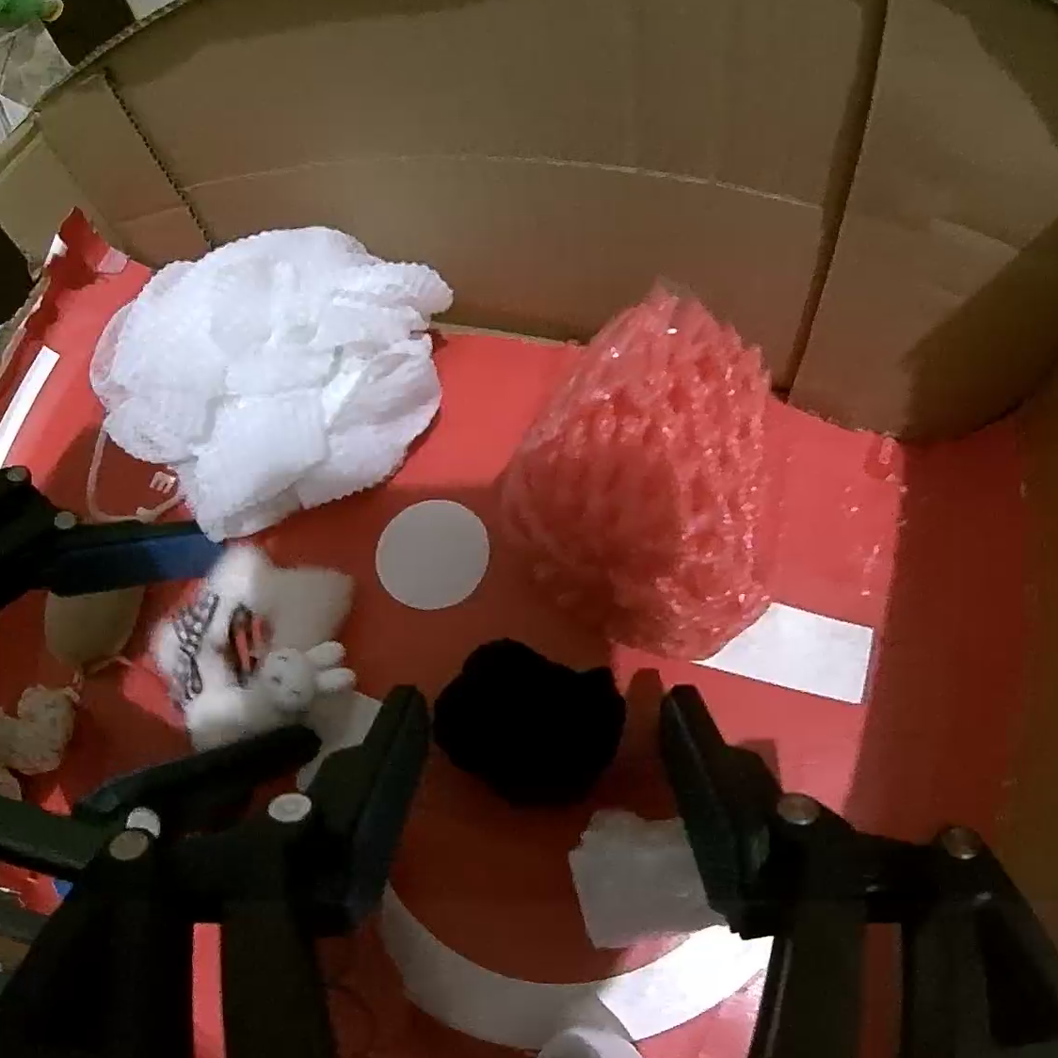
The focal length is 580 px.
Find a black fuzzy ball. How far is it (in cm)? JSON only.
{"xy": [531, 719], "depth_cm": 11.0}
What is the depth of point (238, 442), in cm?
12.2
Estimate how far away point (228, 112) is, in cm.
11.1
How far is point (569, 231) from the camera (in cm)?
13.0
